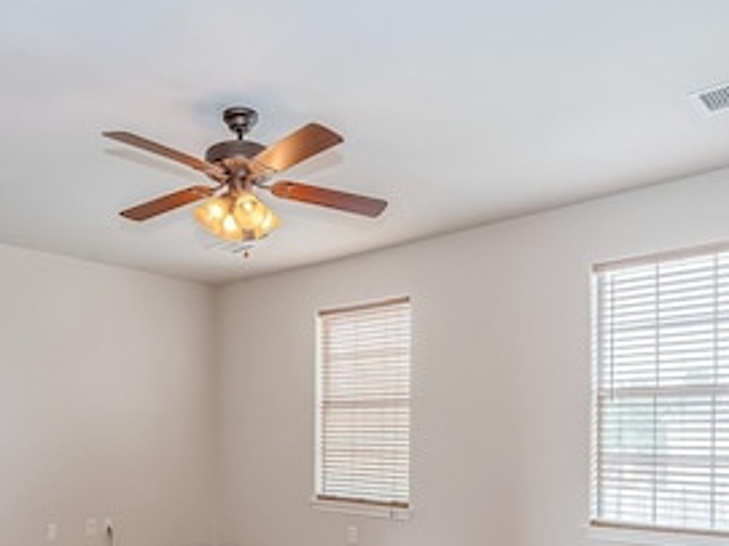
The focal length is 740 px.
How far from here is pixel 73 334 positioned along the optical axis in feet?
18.8

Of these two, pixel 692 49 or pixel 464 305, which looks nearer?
pixel 692 49

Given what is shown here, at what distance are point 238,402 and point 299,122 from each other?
3759mm

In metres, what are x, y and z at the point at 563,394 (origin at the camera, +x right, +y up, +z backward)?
(1.19, -0.76, -4.60)

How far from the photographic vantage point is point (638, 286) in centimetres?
450

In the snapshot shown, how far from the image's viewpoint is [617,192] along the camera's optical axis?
4.58 m

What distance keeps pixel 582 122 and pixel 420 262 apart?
82.0 inches

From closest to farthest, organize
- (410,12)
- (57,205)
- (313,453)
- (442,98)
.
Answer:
(410,12) < (442,98) < (57,205) < (313,453)

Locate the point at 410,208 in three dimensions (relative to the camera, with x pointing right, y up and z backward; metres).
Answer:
(0.25, 0.36, -4.73)

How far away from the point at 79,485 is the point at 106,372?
957 mm

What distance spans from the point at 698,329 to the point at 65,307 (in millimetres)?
4423

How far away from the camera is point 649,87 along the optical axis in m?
3.27

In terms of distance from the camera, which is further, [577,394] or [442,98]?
[577,394]

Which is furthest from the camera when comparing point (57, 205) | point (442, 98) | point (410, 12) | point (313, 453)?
point (313, 453)

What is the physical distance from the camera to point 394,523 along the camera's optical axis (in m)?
5.27

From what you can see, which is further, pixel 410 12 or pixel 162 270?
pixel 162 270

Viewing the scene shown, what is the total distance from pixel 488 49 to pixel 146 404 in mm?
4447

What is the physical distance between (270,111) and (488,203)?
1.84 m

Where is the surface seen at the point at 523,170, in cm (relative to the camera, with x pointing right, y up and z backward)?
(81, 50, -416)

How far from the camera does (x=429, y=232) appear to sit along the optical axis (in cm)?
532

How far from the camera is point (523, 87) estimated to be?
321 centimetres

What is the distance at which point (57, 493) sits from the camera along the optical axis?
5.36 meters

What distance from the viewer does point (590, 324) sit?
4600 millimetres
